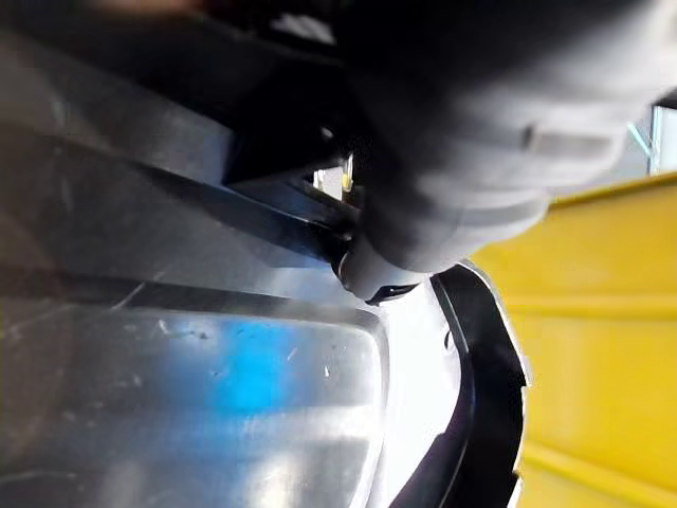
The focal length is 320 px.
What's farther from the viewpoint: the point at (x=451, y=201) or the point at (x=271, y=384)? point at (x=271, y=384)
What's farther from the viewpoint: the point at (x=414, y=130) or the point at (x=85, y=150)? point at (x=85, y=150)
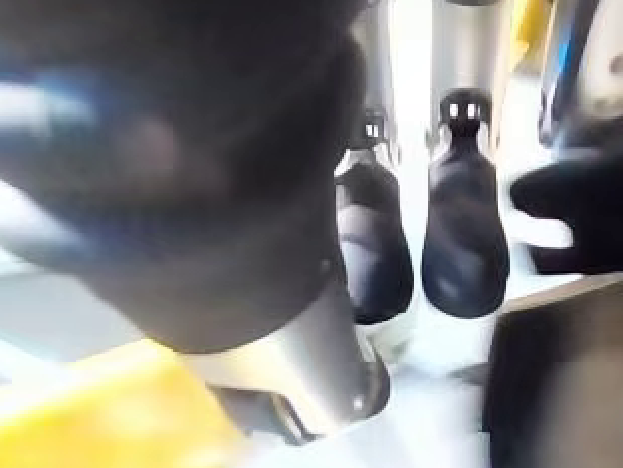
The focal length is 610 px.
What's farther from the viewpoint: the point at (x=451, y=89) or the point at (x=63, y=145)? point at (x=451, y=89)
What's farther from the viewpoint: the point at (x=147, y=65) or the point at (x=619, y=7)? point at (x=619, y=7)
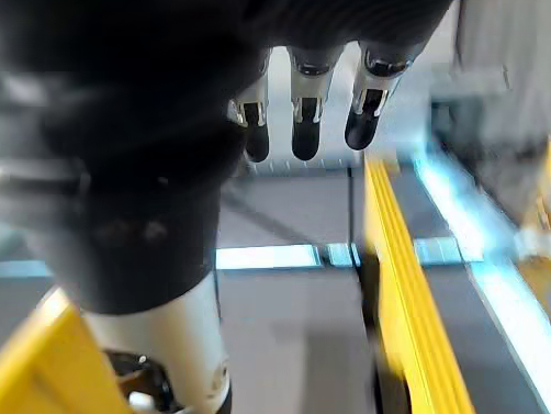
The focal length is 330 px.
What's farther from the viewpoint: the point at (x=314, y=19) or the point at (x=525, y=36)? point at (x=525, y=36)
What's farther from the viewpoint: the point at (x=195, y=329) or the point at (x=252, y=69)? point at (x=195, y=329)
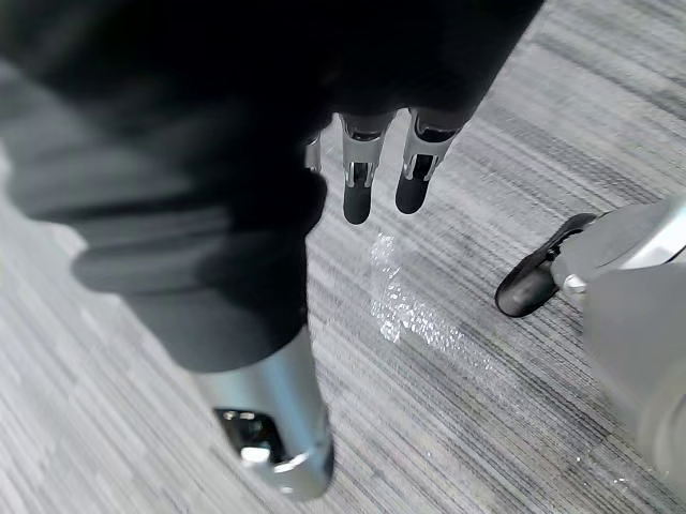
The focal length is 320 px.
What's farther from the viewpoint: the point at (x=376, y=464) or the point at (x=51, y=232)? point at (x=51, y=232)
What's farther from the viewpoint: the point at (x=463, y=442) or the point at (x=209, y=364)? point at (x=463, y=442)
